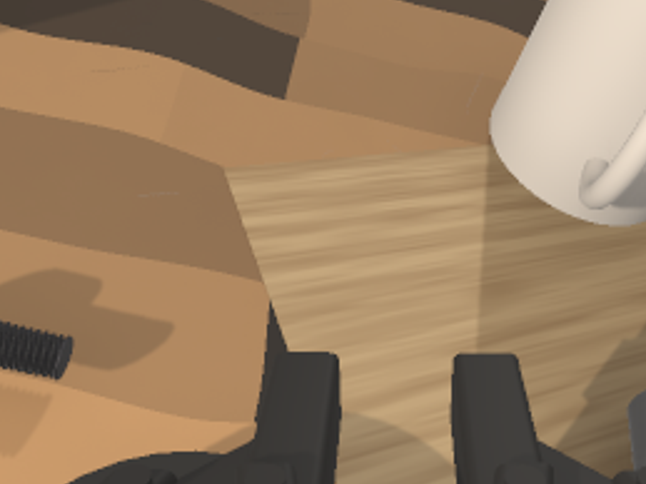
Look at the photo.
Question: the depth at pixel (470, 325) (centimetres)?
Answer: 25.3 centimetres.

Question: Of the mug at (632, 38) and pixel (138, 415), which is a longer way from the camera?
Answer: The mug at (632, 38).

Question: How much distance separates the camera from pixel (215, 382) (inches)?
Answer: 8.7 inches.

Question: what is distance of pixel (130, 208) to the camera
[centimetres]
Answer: 25.5 centimetres.

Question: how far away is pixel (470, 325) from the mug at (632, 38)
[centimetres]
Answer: 11.2 centimetres.

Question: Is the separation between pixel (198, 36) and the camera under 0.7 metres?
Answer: Yes.

